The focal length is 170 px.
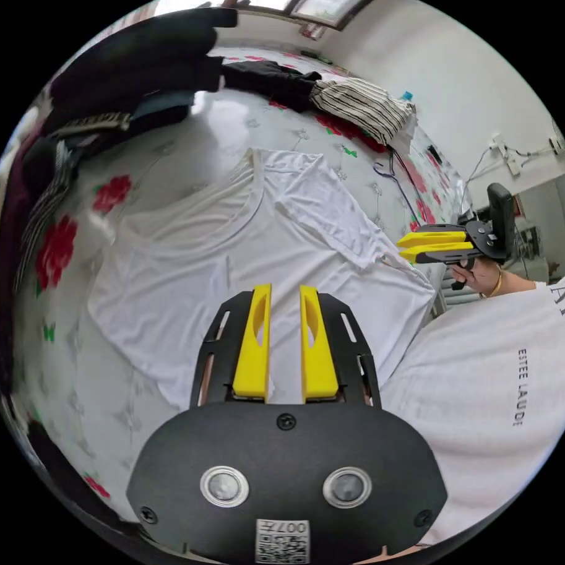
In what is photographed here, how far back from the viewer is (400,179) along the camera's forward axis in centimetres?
44.0

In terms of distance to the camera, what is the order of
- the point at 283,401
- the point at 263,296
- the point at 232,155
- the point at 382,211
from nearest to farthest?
the point at 263,296 → the point at 283,401 → the point at 232,155 → the point at 382,211

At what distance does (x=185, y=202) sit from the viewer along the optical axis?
21.6cm

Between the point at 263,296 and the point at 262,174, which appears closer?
the point at 263,296

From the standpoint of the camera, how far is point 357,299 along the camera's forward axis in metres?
0.271

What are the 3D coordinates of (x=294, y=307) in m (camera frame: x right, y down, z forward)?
(0.017, 0.033, 0.235)

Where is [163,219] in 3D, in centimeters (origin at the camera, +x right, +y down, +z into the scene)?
(-16.6, -8.8, 20.2)

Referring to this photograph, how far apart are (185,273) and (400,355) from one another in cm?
40.0

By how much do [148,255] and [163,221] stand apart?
2.05 inches

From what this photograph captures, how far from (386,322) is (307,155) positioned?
366 mm

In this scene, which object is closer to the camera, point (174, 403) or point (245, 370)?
point (245, 370)

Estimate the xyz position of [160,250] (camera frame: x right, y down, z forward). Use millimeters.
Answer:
(-160, -42, 195)

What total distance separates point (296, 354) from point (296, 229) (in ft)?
0.595

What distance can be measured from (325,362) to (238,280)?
0.564ft

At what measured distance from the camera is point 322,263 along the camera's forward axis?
26.0 centimetres

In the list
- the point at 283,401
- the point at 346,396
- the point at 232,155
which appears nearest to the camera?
the point at 346,396

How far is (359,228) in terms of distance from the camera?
11.80 inches

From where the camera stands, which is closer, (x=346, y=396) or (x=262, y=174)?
(x=346, y=396)

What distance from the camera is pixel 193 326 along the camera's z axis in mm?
192

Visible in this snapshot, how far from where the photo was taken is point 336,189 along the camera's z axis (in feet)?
1.001

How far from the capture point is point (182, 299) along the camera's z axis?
7.66 inches

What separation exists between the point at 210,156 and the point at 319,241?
0.803 ft

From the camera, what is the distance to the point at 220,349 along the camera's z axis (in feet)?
0.246
